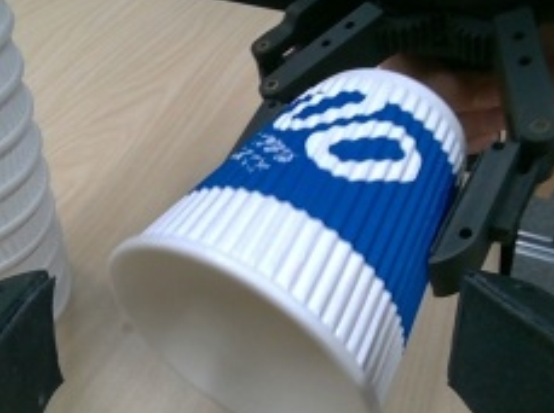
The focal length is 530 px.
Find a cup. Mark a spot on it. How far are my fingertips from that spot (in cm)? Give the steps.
Where the fingertips would meet: pixel (248, 300), depth: about 11.4 cm
Cup: pixel (269, 283), depth: about 10.3 cm
Ahead = object depth - fingertip depth = 10.3 - 11.4 = -1.1 cm
Right of the fingertips: about 0.3 cm
Down from the fingertips: about -0.4 cm
Distance = sqrt(ahead^2 + right^2 + down^2) = sqrt((-1.1)^2 + 0.3^2 + (-0.4)^2) = 1.2 cm
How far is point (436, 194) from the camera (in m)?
0.13
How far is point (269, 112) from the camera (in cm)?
18.2
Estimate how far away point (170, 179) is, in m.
0.31
